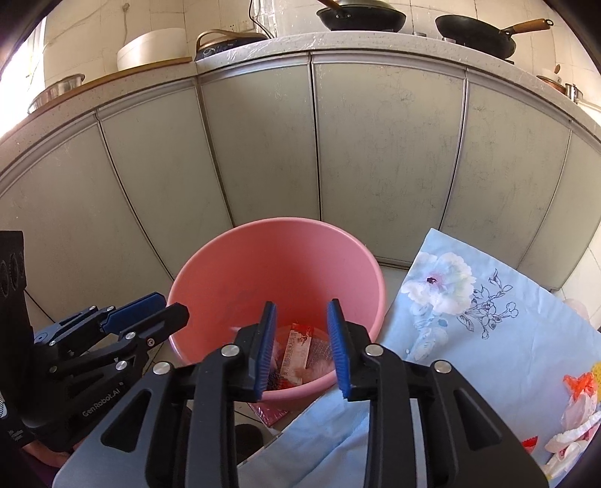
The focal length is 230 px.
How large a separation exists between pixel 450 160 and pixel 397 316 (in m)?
0.528

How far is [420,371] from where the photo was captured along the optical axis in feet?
0.225

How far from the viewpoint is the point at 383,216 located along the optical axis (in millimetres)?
692

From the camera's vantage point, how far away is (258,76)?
514 millimetres

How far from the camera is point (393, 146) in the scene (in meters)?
0.538

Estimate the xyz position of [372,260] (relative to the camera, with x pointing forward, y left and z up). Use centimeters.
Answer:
(23.2, -7.4, -1.3)

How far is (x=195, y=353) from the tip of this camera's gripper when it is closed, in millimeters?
145

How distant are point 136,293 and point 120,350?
598mm

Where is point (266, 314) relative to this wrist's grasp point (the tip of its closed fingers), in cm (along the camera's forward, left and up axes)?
(-2.2, 1.7, 0.5)

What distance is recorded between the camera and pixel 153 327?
119 millimetres

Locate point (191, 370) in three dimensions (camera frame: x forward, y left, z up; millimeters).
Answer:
(70, 40, -45)

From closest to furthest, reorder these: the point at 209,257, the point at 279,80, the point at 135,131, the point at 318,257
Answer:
1. the point at 209,257
2. the point at 318,257
3. the point at 135,131
4. the point at 279,80

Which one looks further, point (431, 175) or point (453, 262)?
point (431, 175)

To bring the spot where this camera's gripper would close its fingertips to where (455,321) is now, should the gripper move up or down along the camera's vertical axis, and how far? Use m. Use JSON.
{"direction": "down", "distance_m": 0.031}

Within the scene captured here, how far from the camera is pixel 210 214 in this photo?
81.3 centimetres

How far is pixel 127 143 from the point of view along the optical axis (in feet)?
1.389

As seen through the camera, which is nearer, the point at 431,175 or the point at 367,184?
the point at 431,175

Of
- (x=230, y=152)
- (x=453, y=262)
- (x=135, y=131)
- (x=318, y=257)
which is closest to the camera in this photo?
(x=453, y=262)

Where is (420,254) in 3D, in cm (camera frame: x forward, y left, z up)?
(23.6, -13.4, -0.7)

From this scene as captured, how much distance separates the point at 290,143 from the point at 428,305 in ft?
1.949

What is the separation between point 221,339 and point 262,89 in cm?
62.8

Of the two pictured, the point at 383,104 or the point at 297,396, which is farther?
the point at 383,104

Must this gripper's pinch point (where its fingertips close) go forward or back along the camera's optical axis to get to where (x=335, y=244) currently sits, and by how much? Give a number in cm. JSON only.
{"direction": "forward", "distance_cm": 15.1}

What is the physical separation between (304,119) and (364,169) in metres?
0.222

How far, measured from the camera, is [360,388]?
6.4 centimetres

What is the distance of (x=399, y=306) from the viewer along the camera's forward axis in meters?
0.197

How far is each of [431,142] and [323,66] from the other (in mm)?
338
